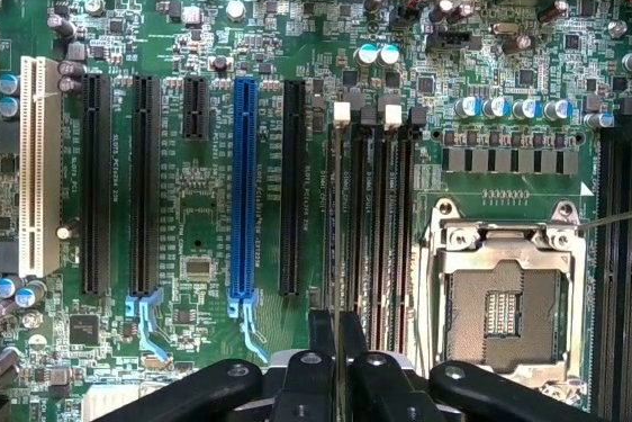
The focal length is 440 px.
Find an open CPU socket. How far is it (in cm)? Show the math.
Pixel: (503, 297)
Edge pixels: (414, 298), (584, 301)
Apparent span = sqrt((584 - 414)**2 + (301 - 298)**2) = 170 px
True span ~ 7.9 cm
Distance = focal length * true span / apparent span = 440 * 7.9 / 170 = 20.4 cm
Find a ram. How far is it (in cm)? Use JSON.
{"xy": [336, 221], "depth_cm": 18.9}
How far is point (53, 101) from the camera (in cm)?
17.5
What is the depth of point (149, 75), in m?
0.176
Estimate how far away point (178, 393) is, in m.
0.084
